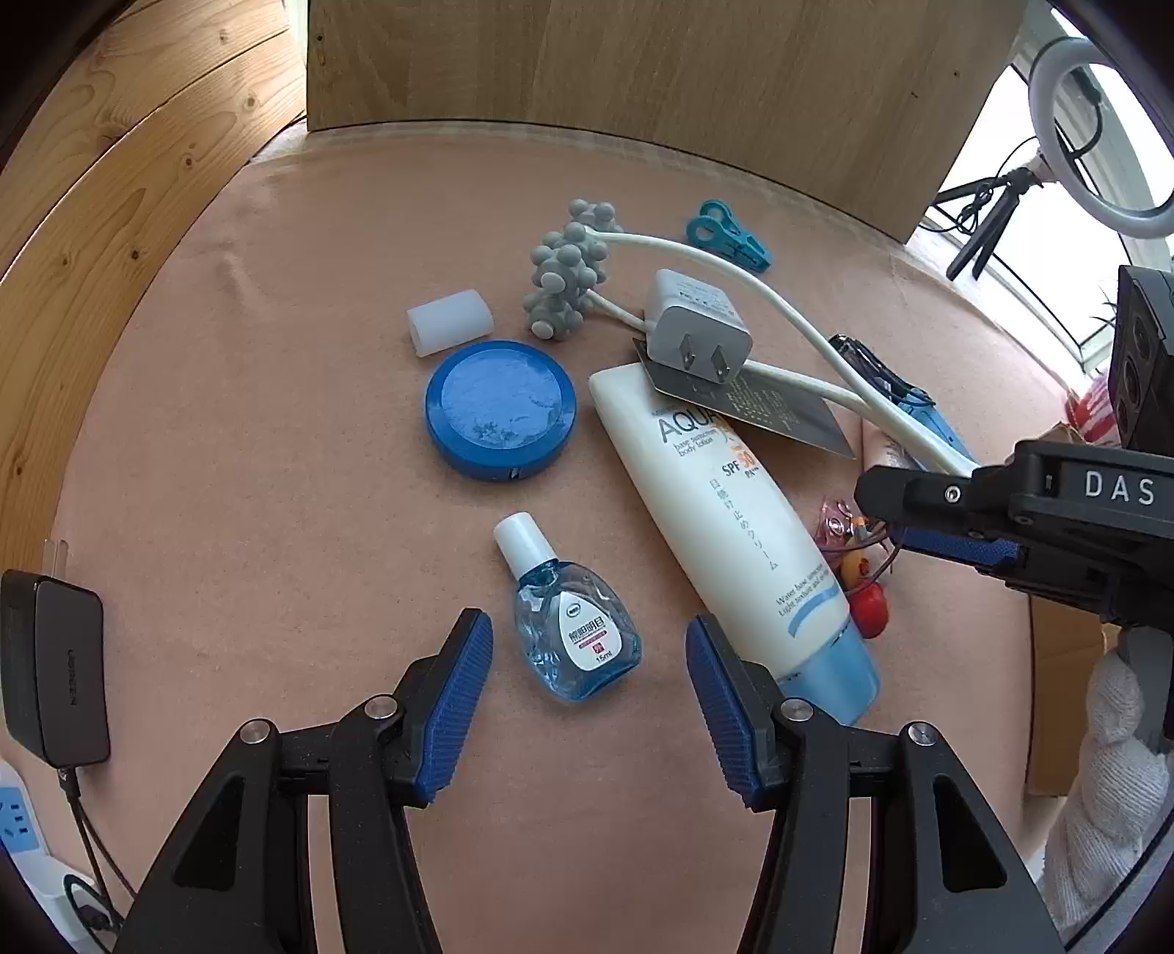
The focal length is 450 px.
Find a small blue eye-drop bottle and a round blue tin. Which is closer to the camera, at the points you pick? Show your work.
Small blue eye-drop bottle: at (577, 630), depth: about 11.7 cm
Round blue tin: at (501, 410), depth: about 14.0 cm
Comparison: 11.7 < 14.0
Answer: small blue eye-drop bottle
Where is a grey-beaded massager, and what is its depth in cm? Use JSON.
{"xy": [569, 267], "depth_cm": 13.2}
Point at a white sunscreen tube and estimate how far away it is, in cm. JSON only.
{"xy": [734, 514], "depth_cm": 12.9}
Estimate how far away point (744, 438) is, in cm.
17.3
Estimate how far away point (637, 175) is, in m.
0.236
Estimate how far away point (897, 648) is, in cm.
15.7
